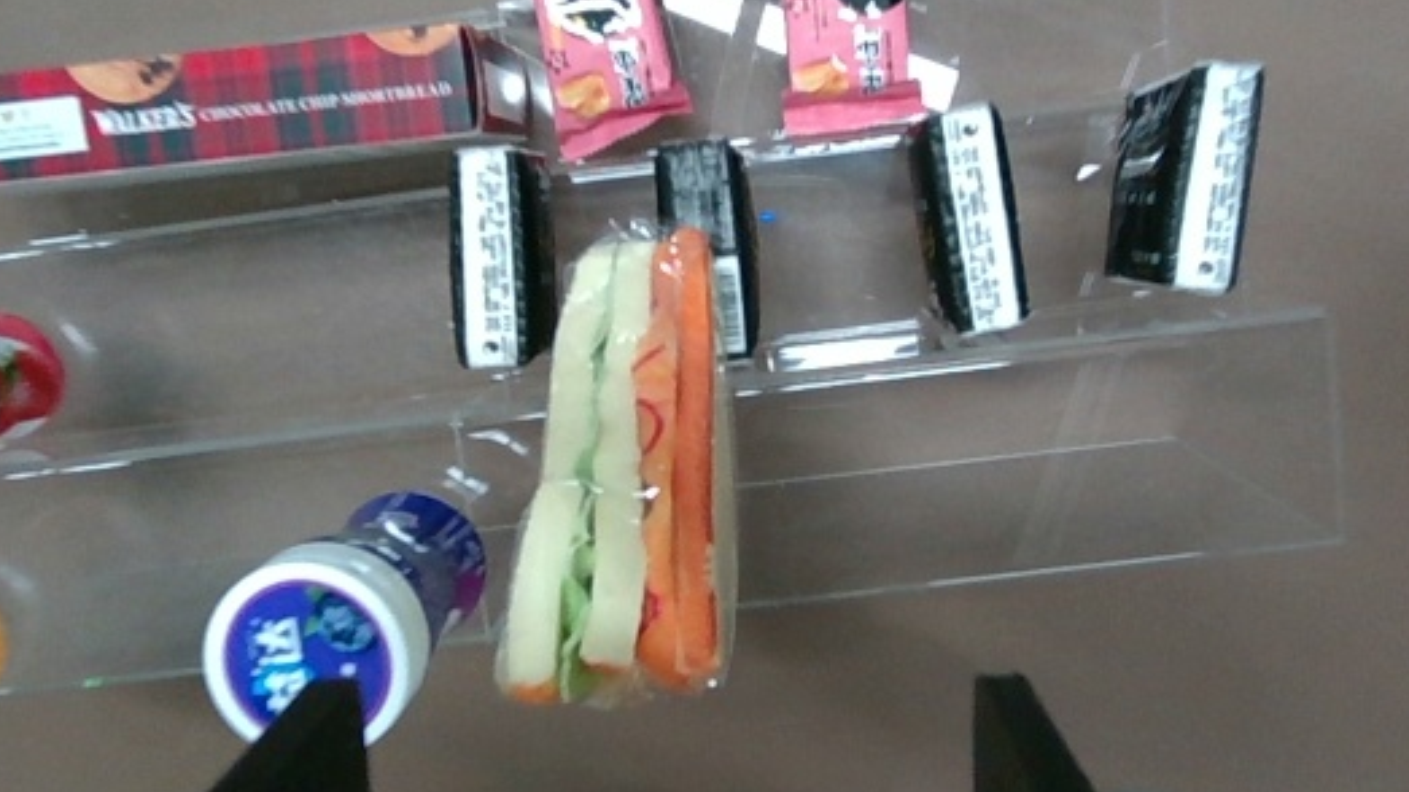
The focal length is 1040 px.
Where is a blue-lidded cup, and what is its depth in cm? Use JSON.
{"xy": [316, 631], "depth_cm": 26.8}
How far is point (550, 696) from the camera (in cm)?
24.4
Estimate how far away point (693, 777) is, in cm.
51.1
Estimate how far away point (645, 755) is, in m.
0.51
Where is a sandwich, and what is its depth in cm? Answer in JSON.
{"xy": [629, 475], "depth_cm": 27.7}
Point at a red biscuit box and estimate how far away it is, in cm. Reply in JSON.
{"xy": [168, 114], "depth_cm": 37.9}
